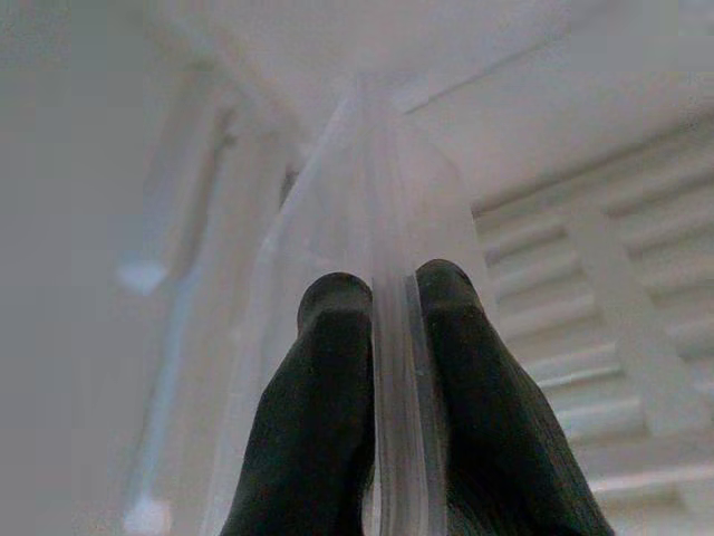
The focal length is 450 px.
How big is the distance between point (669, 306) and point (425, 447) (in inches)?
9.67

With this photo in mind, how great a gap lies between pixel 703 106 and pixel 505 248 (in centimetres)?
13.9

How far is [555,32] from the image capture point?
0.23 metres

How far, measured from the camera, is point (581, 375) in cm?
25.5

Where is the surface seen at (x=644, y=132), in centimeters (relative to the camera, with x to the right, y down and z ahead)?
(17.9, -8.0, 27.5)

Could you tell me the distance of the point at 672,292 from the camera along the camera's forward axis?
0.25m

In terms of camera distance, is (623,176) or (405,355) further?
(623,176)

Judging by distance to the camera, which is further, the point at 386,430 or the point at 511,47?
the point at 511,47

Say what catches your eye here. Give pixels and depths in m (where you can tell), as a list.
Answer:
- ribbed white shelf (601, 279): 0.273 m
- thin clear plastic bag (368, 169)

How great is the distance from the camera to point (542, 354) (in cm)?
27.2

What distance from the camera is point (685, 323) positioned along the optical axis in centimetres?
23.9

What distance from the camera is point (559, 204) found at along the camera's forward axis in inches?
12.14

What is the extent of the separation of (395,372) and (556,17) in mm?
226

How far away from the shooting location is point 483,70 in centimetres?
25.2

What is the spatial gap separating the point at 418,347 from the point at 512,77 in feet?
0.75

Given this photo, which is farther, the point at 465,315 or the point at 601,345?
the point at 601,345

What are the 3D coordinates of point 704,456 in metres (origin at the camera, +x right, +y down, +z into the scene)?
(0.166, 0.092, 0.211)

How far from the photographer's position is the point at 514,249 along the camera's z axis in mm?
313
